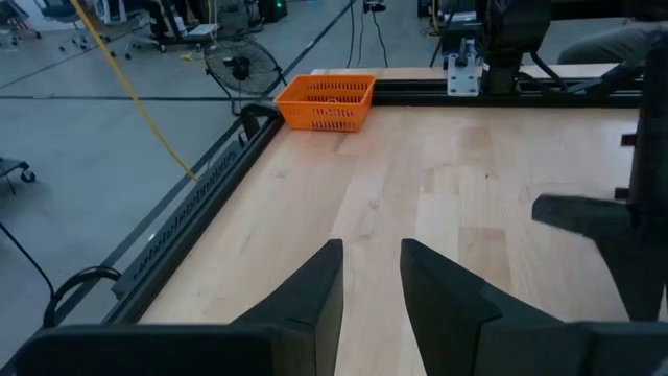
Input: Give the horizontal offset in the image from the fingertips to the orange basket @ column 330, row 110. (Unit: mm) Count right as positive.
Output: -22
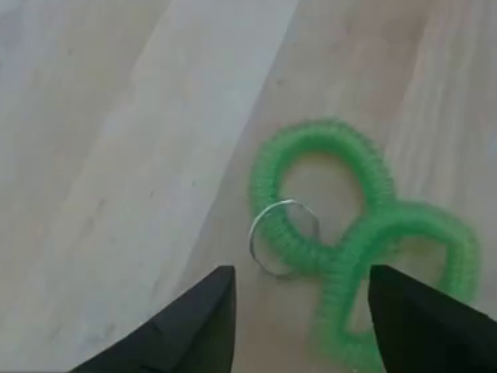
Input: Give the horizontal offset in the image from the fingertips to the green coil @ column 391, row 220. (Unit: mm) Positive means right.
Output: 31
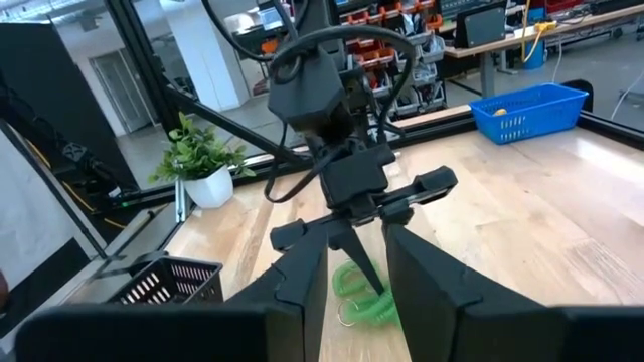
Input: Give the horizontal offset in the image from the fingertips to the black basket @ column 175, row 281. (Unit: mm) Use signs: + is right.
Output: -196
